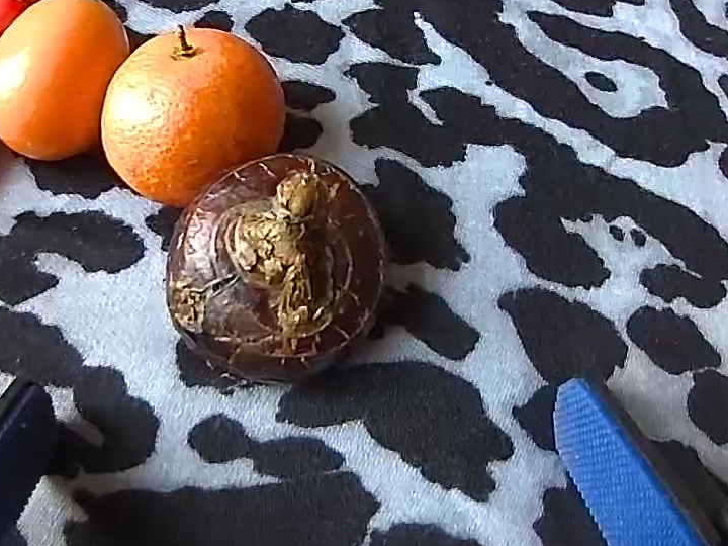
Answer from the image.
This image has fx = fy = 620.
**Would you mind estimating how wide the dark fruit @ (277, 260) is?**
42 mm

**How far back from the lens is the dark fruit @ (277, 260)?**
103 mm

